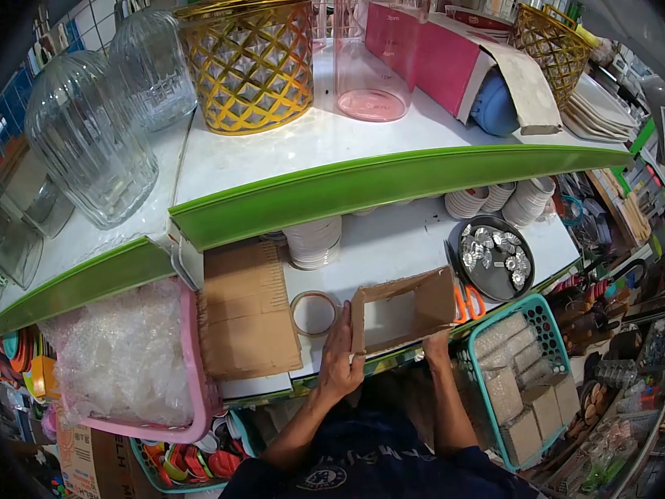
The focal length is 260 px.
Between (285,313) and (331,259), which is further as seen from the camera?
(331,259)

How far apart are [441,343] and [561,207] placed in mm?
1149

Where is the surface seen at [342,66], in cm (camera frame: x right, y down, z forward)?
(0.9, -20.7, 23.4)

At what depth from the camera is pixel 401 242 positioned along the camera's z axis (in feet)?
1.754

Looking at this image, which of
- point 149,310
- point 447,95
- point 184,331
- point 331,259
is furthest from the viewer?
point 331,259

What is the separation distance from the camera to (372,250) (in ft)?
1.745

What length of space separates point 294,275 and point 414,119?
0.385 meters

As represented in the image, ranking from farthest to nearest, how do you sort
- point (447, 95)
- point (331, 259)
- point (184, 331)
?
point (331, 259), point (184, 331), point (447, 95)

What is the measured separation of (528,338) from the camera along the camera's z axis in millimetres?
553

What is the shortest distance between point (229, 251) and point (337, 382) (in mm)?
299

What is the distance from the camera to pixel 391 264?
0.511 metres

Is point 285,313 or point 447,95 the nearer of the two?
point 447,95

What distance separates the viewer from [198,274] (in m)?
0.160

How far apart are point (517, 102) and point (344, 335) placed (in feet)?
1.053

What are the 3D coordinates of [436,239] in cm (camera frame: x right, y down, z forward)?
(23.2, -2.1, 53.5)

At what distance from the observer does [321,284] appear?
0.493m

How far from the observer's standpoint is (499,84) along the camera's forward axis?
129 mm

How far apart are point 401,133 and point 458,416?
45.9cm

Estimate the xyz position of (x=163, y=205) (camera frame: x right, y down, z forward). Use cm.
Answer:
(-11.2, -2.8, 14.0)

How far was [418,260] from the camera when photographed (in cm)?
51.2

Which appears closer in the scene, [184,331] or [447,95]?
[447,95]

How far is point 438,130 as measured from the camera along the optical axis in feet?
0.572

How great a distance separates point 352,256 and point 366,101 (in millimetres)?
363
